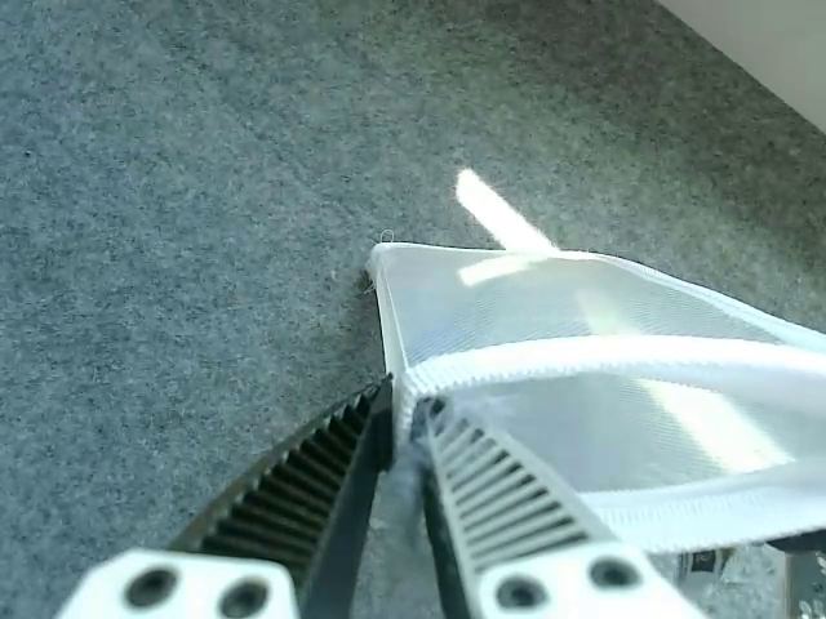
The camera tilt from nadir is 24 deg.
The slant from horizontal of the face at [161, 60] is 0 deg.
